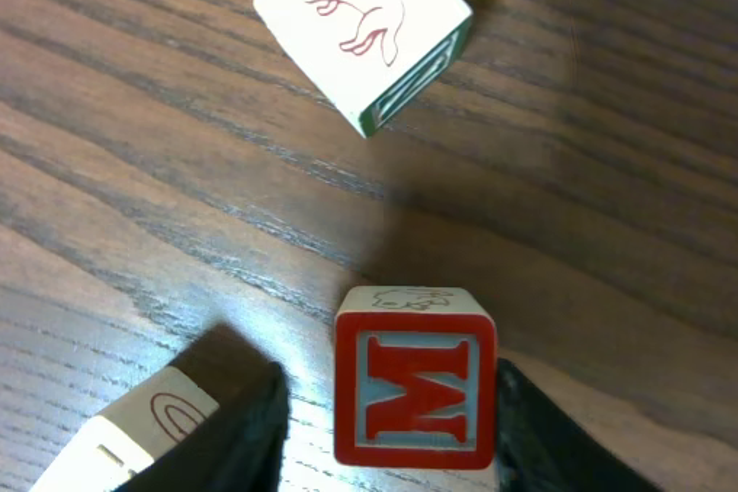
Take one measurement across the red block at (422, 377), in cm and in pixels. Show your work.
True size ≈ 2.9 cm
Endpoints: (336, 375), (494, 379)
Apparent size = sqrt((494 - 336)^2 + (379 - 375)^2) = 158 px
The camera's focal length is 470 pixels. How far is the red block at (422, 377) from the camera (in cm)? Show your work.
Distance = focal length * true size / apparent size = 470 * 2.9 / 158 = 8.6 cm
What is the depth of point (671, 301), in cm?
11.6
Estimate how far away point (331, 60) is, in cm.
8.6
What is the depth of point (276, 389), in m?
0.085
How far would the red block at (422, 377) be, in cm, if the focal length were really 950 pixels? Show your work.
Distance = focal length * true size / apparent size = 950 * 2.9 / 158 = 17.4 cm
